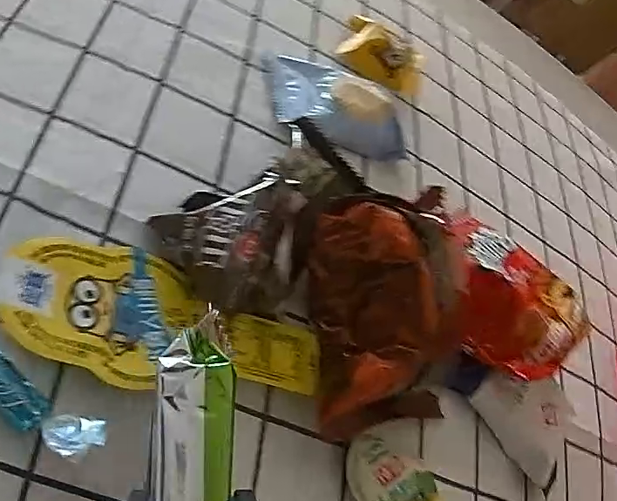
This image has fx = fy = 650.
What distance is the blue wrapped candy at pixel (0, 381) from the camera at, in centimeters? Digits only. 17.9
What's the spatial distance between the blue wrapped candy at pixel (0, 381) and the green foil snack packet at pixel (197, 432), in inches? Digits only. 3.3
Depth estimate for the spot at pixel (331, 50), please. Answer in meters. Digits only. 0.396
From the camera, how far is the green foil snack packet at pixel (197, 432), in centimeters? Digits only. 13.2
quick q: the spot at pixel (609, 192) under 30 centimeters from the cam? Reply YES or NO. NO
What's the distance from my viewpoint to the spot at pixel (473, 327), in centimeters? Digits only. 30.0
